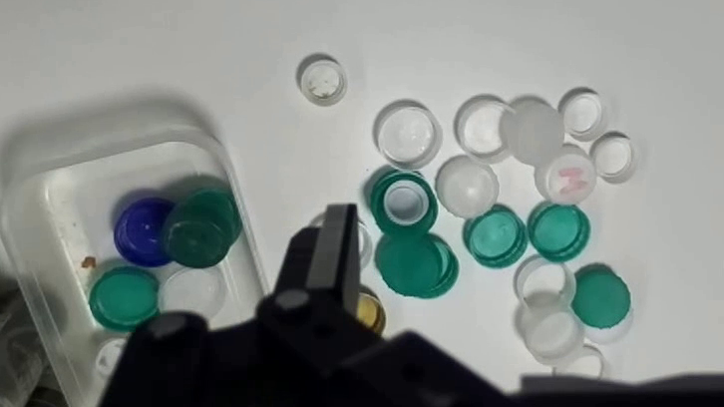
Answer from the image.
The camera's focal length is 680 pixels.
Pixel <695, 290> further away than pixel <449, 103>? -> Yes
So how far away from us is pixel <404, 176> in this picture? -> 41.8 cm
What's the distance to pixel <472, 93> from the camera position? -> 41.7 cm
